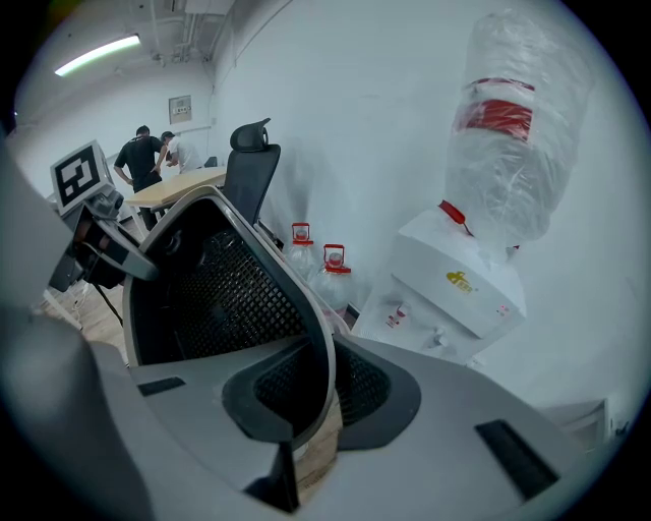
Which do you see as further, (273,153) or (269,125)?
(269,125)

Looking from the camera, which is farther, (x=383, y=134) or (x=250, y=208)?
(x=250, y=208)

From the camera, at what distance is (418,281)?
0.962ft

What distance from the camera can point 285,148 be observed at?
0.902 metres

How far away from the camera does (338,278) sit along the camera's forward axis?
73.1 cm

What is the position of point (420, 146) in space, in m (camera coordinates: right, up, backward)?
(0.309, 0.364, -0.383)

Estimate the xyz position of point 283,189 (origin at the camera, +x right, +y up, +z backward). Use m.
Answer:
(-0.323, 0.525, -1.095)

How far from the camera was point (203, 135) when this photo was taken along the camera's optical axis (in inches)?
101.08

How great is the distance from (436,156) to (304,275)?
0.811 m

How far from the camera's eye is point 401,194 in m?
0.508

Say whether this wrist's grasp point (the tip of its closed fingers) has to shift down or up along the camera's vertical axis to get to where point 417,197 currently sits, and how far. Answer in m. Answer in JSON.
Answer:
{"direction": "up", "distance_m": 0.264}

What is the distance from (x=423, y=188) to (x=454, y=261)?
0.335 metres

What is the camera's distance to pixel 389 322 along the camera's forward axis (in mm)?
430

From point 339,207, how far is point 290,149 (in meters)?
0.560

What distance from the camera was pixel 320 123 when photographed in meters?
0.630

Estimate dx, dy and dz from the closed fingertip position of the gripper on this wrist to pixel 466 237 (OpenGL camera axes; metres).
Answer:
(0.300, 0.096, -0.144)

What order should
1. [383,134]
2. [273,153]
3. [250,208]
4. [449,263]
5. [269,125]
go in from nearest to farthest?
[449,263], [383,134], [273,153], [250,208], [269,125]

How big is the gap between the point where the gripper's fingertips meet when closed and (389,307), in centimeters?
36.9

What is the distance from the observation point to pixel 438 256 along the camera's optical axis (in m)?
0.244

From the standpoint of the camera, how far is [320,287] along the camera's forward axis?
754mm

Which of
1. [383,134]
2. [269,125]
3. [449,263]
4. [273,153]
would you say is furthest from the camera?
[269,125]

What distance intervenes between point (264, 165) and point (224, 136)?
2.353m

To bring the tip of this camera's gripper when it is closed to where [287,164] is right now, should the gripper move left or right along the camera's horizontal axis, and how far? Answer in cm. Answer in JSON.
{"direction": "left", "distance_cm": 25.7}

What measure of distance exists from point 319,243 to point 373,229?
1.361 feet

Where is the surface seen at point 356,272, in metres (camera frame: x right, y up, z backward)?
(0.171, -0.077, -0.829)

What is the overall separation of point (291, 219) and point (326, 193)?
1.421 feet

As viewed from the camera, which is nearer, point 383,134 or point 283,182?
point 383,134
